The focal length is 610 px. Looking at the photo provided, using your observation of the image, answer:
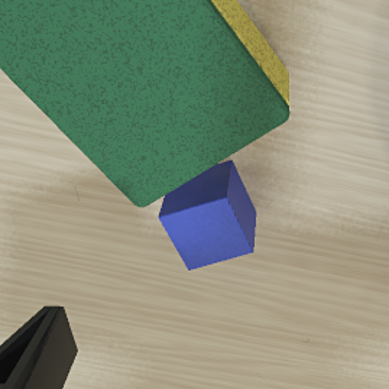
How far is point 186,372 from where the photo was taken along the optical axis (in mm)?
301

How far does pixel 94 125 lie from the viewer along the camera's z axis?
193 millimetres

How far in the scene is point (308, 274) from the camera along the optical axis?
0.259 metres

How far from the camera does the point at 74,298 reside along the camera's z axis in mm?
282

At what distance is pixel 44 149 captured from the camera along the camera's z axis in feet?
0.790

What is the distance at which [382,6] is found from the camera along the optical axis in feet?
0.633

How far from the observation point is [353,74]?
0.207 meters

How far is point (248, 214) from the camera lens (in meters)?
0.231

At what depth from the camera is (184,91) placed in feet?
0.600
